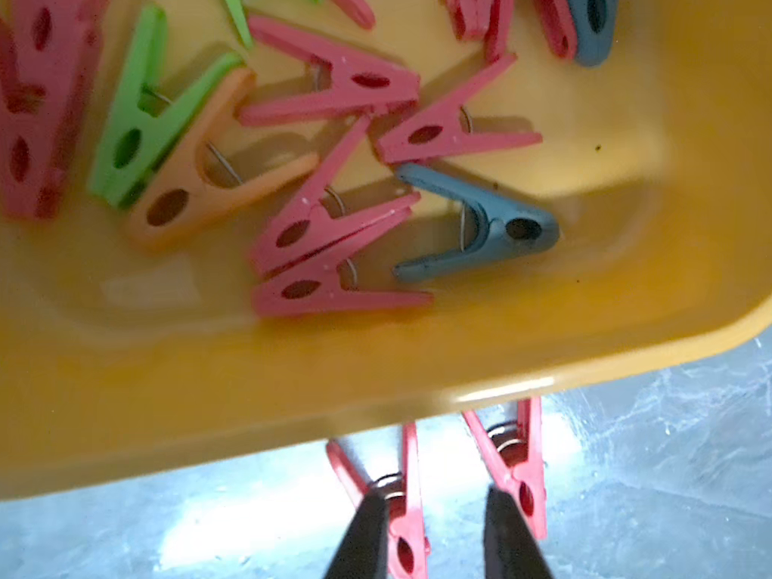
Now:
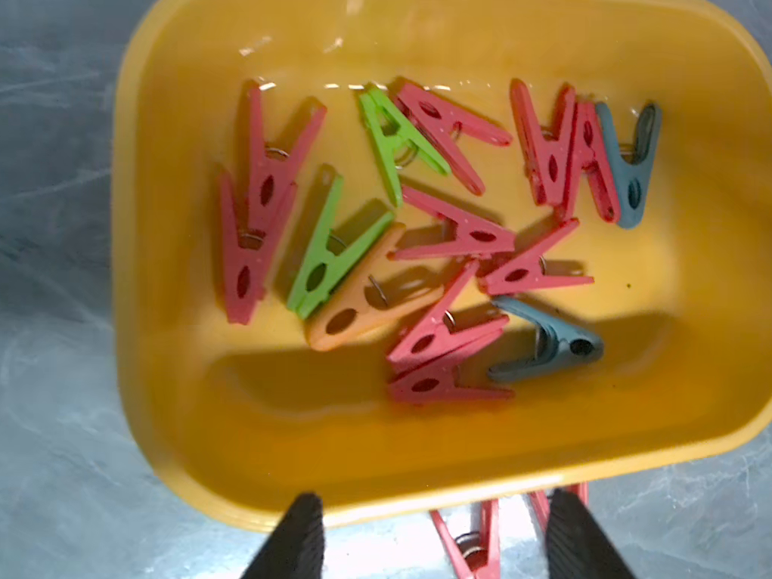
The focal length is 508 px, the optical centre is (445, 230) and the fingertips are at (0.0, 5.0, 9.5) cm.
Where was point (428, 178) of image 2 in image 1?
[295, 8]
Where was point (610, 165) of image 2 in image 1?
out of view
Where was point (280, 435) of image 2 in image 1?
[94, 361]
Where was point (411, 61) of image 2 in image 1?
out of view
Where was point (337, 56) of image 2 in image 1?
out of view
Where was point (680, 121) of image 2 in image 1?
out of view
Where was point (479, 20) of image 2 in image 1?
out of view
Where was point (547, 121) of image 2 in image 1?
out of view
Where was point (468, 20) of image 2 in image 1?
out of view
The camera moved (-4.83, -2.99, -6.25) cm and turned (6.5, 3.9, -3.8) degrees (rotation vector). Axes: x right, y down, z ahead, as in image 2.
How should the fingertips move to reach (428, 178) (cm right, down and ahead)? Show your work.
In image 1: (295, 8)
Lens distortion: small
Corrected for the turn = (295, 8) rotated by (-6.5, -3.9, 3.8) degrees = (277, 60)
Parallax in x = 277 − 428 = -151 px
Pixels from centre = 277 − 445 = -168 px
Depth = (focal length × move right − pixels from centre × move ahead) / parallax = (508 × (-4.83) − (-168) × (-6.25)) / (-151) = (-2453.64 − 1050) / (-151) = -3503.64 / (-151) = 23.2 cm
Right of the camera ≈ -0.8 cm
Down from the camera ≈ -2.2 cm
From the fingertips = (right, down, depth) − fingertips = (-0.8, -2.2, 23.2) − (0.0, 5.0, 9.5) = (-0.8, -7.2, 13.7) cm
If I closed now, would that point be between the fingertips? no
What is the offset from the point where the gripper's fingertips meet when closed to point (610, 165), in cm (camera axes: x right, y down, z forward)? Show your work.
In image 1: out of view, so can't triangulate
Estimated depth ≈ 24.6 cm
Right of the camera ≈ 8.0 cm
Down from the camera ≈ -2.9 cm
From the fingertips = (right, down, depth) − fingertips = (8.0, -2.9, 24.6) − (0.0, 5.0, 9.5) = (8.0, -7.9, 15.1) cm
If I closed now, would that point be between the fingertips? no
